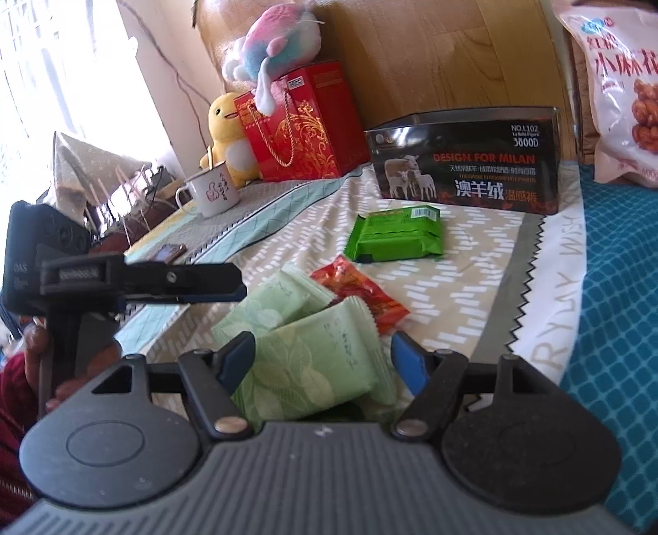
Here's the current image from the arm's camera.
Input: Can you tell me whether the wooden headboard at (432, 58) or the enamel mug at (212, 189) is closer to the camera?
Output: the wooden headboard
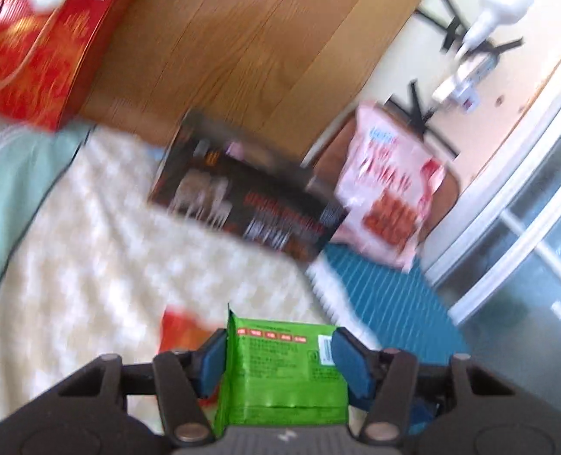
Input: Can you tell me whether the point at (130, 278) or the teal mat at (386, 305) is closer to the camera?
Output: the point at (130, 278)
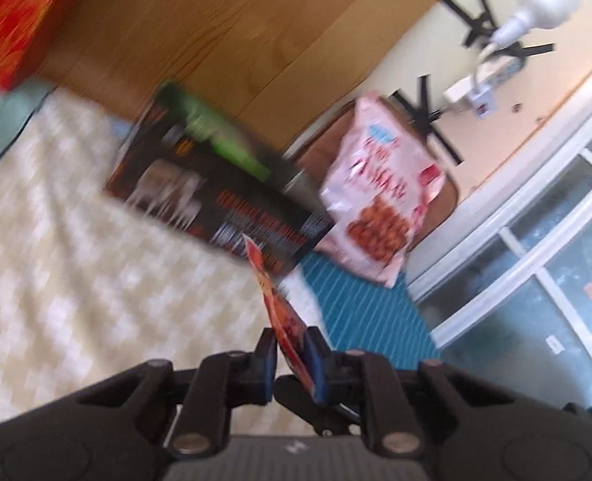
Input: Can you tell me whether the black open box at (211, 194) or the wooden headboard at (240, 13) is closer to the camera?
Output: the black open box
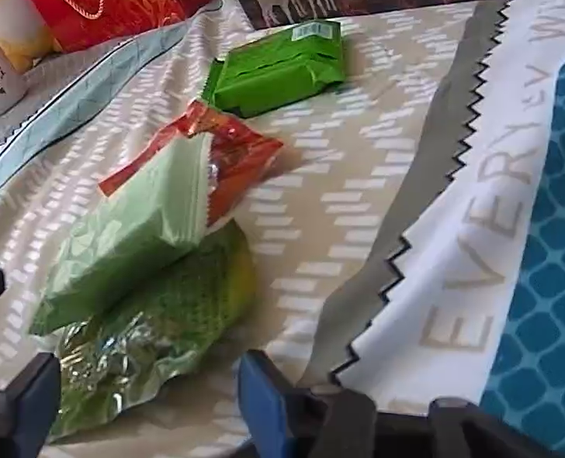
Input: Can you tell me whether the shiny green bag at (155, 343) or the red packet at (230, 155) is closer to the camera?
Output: the shiny green bag
